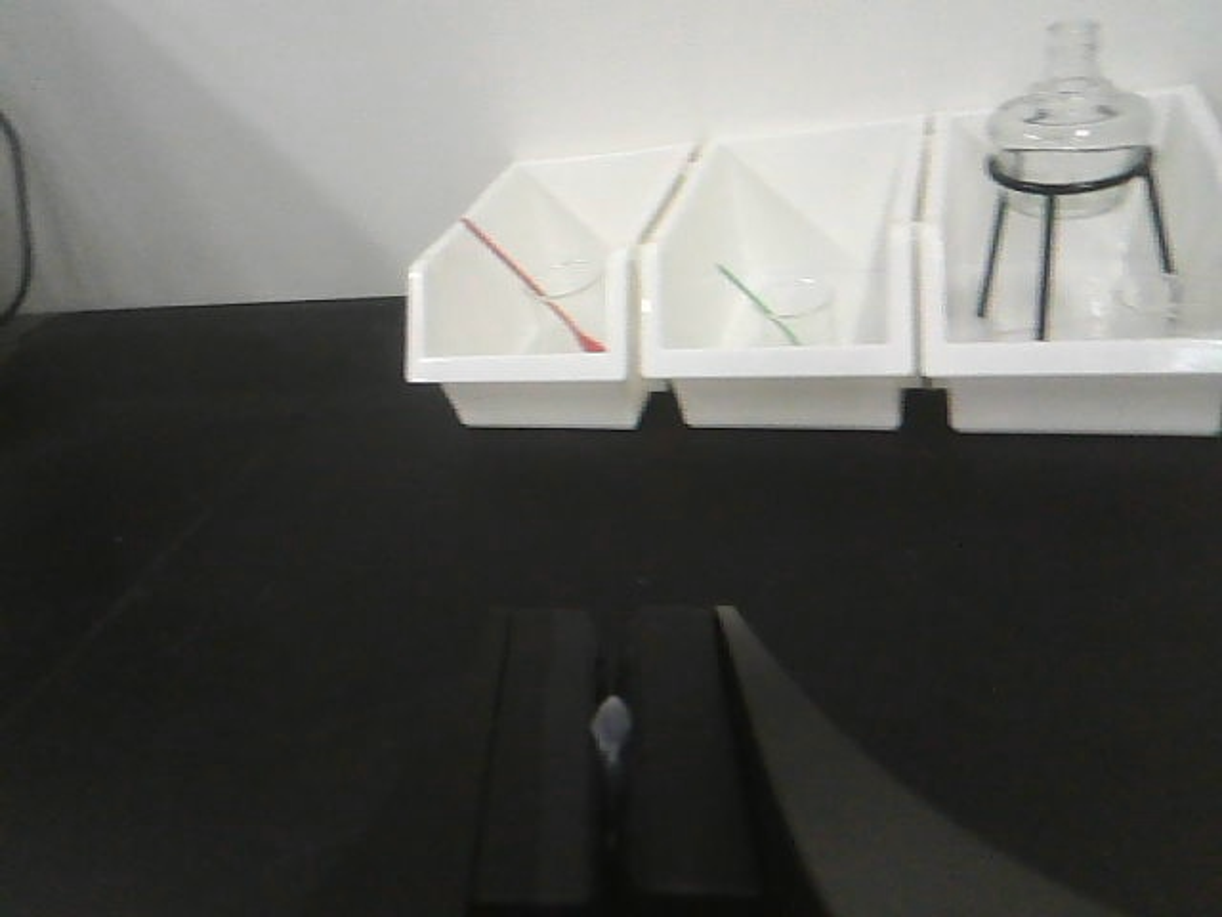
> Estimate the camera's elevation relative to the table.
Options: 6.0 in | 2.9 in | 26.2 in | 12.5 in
12.5 in
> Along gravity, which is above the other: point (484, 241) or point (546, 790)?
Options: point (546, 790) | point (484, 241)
point (546, 790)
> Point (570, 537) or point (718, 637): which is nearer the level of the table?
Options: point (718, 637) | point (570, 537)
point (570, 537)
